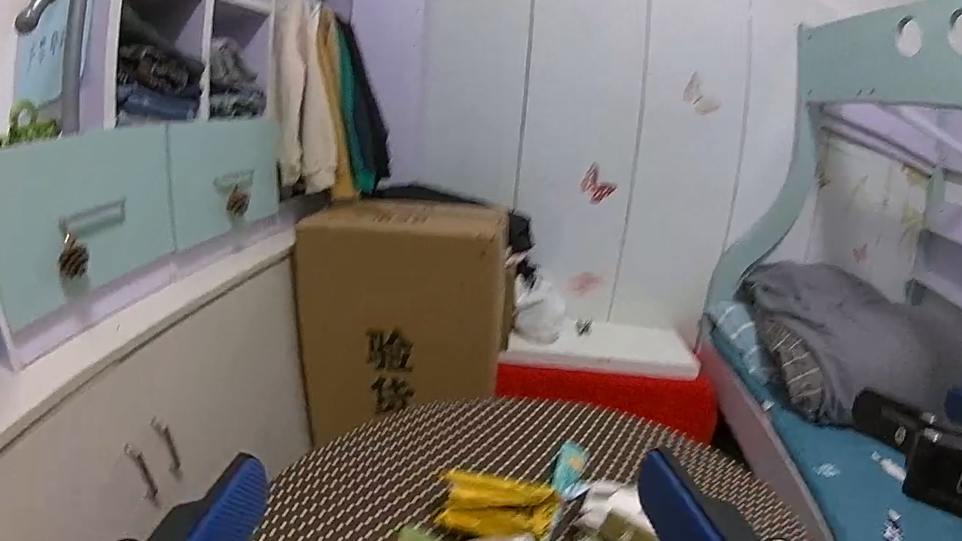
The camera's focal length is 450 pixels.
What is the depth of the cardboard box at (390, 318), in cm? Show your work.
True size: about 46.3 cm
Edge pixels: (299, 326), (504, 310)
Size in the image = sqrt((504 - 299)^2 + (326 - 310)^2) = 206 px
Depth = focal length * true size / size in the image = 450 * 46.3 / 206 = 101.1 cm
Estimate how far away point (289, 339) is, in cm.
100.4
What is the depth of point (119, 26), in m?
0.449
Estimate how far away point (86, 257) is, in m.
0.477
